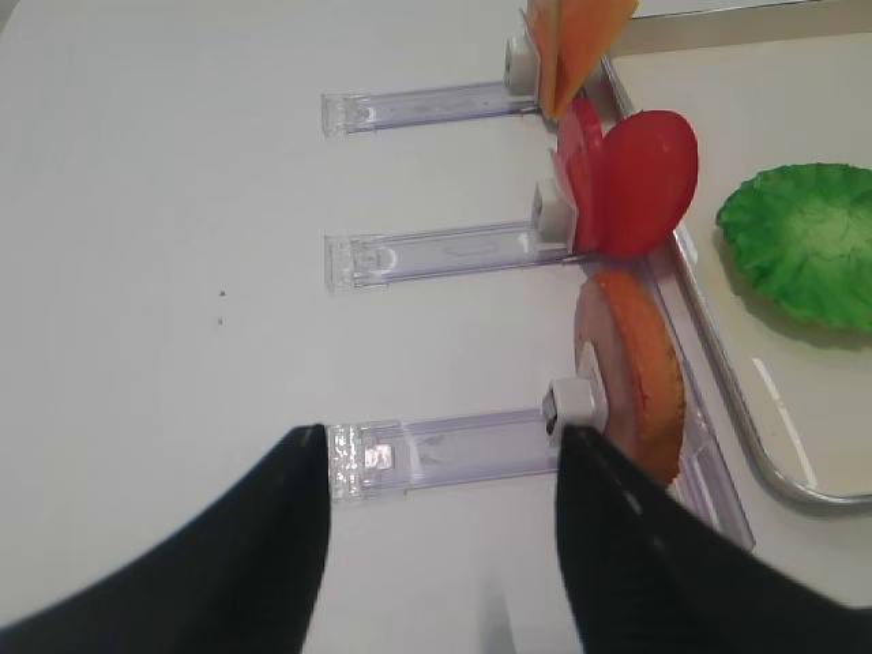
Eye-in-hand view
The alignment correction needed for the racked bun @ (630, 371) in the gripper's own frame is 71 mm to the right and 45 mm down.
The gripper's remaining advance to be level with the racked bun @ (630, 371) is 116 mm.
